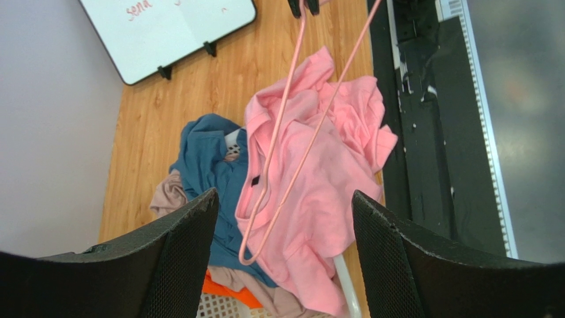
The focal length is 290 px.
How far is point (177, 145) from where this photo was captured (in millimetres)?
697

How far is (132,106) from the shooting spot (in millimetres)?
801

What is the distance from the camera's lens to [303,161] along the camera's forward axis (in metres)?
0.406

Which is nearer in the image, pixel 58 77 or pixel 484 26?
pixel 484 26

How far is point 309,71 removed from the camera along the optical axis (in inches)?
21.61

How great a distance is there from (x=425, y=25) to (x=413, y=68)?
0.085m

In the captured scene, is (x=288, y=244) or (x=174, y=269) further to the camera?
(x=288, y=244)

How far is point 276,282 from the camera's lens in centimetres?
45.9

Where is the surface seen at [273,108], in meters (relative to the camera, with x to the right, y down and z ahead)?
(-0.021, -0.086, 0.469)

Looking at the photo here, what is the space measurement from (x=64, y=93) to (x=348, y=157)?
0.705m

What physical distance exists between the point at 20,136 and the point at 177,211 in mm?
722

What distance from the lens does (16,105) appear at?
0.603 metres

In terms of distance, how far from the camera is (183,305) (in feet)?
0.331

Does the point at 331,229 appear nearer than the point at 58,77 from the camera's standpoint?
Yes

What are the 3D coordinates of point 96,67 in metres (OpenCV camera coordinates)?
(-0.519, -0.257, 0.773)

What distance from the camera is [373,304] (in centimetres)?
11.4

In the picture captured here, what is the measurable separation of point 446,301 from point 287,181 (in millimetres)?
363
